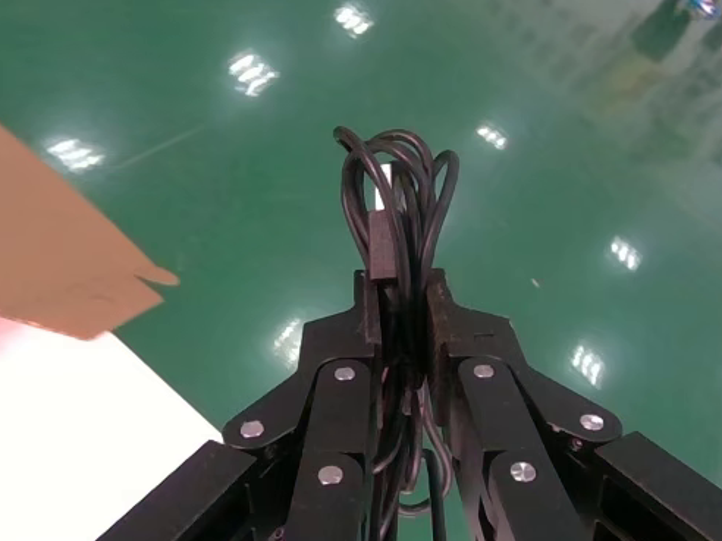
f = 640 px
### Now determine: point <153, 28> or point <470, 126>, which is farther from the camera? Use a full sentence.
As for point <153, 28> and point <470, 126>, the farther away is point <470, 126>.

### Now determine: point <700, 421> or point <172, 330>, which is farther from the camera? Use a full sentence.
As for point <700, 421> and point <172, 330>, the farther away is point <700, 421>.

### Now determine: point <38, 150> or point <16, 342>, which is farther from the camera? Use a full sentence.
As for point <38, 150> and point <16, 342>, the farther away is point <38, 150>.

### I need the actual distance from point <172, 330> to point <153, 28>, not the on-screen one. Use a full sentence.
The Euclidean distance from point <172, 330> to point <153, 28> measures 38.0 centimetres.

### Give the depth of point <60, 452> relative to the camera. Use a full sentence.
The distance between the lens and point <60, 452> is 38.3 centimetres.

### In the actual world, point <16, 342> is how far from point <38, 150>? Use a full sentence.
distance from point <16, 342> to point <38, 150> is roughly 19.2 centimetres

